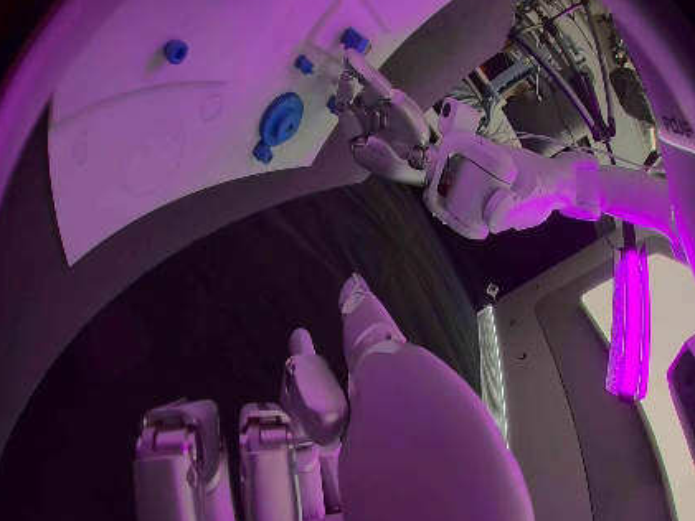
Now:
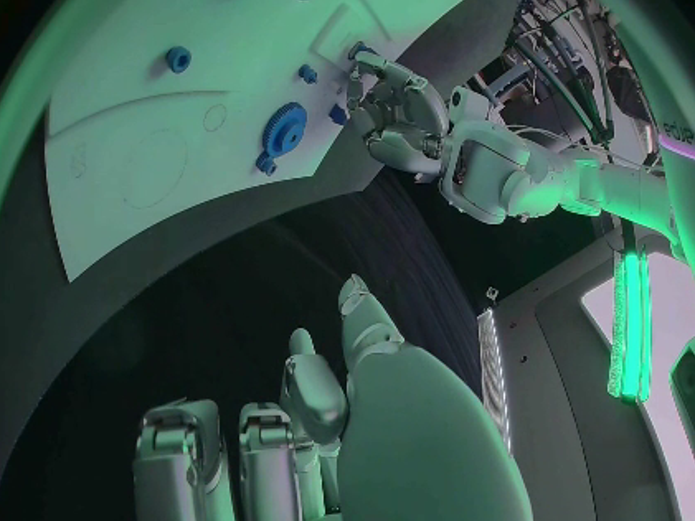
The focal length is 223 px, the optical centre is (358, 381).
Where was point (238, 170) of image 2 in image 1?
[235, 158]
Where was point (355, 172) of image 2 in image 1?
[354, 164]
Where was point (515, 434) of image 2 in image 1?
[514, 432]
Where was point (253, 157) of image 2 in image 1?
[250, 146]
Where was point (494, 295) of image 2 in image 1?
[494, 292]
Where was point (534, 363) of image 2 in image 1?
[533, 361]
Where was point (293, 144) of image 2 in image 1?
[289, 133]
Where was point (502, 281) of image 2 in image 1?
[503, 277]
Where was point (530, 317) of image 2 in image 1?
[530, 315]
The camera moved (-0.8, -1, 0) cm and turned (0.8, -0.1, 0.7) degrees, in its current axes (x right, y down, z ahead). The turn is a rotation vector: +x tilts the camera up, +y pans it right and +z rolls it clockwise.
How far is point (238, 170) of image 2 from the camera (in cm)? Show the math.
In image 1: (235, 158)
Lens distortion: too large to triangulate
Depth by eye: about 19.4 cm
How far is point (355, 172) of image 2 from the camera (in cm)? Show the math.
In image 1: (354, 164)
Lens distortion: too large to triangulate
Depth by eye: about 49.9 cm
